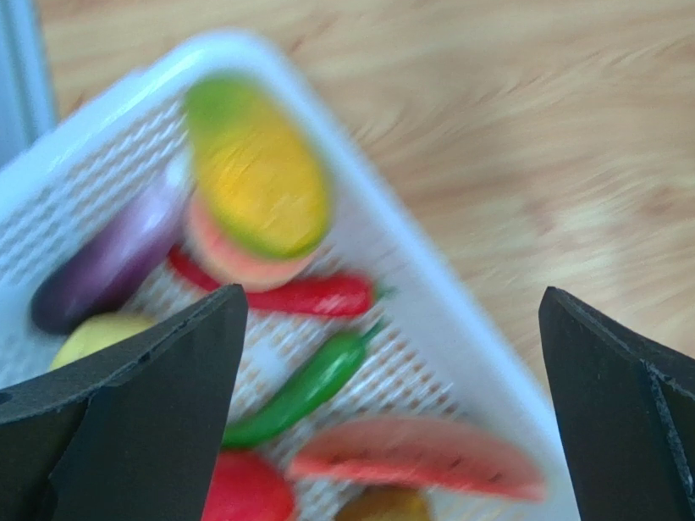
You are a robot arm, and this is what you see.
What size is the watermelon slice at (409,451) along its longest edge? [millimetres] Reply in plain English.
The actual length of the watermelon slice at (409,451) is close to 136 mm.

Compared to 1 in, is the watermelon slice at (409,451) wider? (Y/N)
Y

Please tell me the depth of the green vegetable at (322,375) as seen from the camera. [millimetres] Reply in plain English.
In camera coordinates, the green vegetable at (322,375) has a depth of 362 mm.

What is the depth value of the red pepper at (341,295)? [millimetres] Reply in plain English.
The red pepper at (341,295) lies at roughly 360 mm from the camera.

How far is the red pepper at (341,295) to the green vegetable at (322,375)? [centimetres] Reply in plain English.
Measured point to point, the red pepper at (341,295) and the green vegetable at (322,375) are 5.5 cm apart.

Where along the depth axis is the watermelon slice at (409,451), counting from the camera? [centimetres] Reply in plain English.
Looking through the camera, the watermelon slice at (409,451) is about 33.0 cm away.

